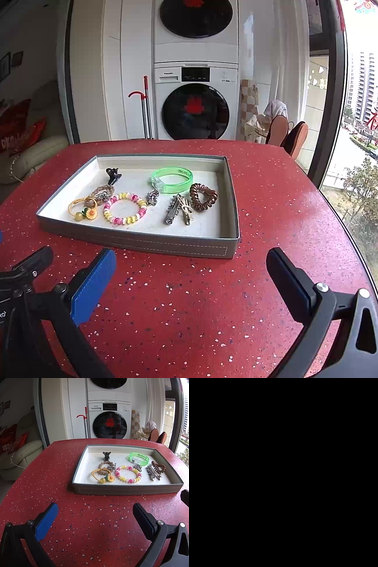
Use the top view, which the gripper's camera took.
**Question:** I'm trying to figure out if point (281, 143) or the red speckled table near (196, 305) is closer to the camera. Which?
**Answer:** The red speckled table near (196, 305).

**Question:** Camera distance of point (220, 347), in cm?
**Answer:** 10.9 centimetres.

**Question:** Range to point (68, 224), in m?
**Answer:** 0.190 metres.

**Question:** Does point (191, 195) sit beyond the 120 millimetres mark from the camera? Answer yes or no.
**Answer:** Yes.

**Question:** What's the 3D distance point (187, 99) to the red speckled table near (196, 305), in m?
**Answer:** 1.276 metres.

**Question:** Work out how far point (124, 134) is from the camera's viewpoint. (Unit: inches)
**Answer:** 52.5 inches.

